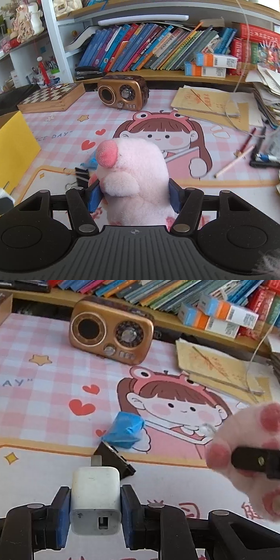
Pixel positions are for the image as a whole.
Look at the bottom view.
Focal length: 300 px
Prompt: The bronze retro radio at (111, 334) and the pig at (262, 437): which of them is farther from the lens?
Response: bronze retro radio

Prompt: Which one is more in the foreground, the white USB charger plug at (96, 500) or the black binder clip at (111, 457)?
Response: white USB charger plug

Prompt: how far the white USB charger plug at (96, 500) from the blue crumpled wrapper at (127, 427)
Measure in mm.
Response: 201

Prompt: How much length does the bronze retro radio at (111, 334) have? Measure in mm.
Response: 137

